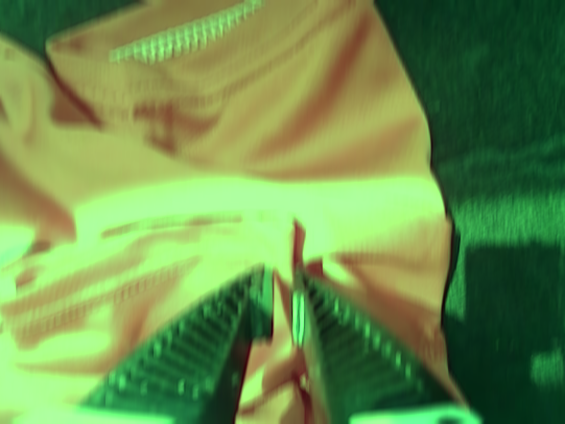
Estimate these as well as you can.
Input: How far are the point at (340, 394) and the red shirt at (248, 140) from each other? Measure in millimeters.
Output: 87 millimetres
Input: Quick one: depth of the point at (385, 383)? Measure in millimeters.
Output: 89 millimetres
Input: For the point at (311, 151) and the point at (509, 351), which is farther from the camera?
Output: the point at (509, 351)
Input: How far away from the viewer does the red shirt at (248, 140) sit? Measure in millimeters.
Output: 151 millimetres
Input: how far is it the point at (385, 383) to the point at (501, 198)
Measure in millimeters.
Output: 110 millimetres
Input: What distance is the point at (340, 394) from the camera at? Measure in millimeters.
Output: 87 millimetres
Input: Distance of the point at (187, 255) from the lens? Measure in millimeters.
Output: 155 millimetres
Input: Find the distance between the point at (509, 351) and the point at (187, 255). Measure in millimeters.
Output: 135 millimetres
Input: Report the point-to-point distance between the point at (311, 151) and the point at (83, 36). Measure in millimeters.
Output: 85 millimetres
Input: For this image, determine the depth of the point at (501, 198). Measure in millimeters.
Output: 174 millimetres
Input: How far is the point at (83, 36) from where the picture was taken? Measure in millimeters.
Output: 158 millimetres
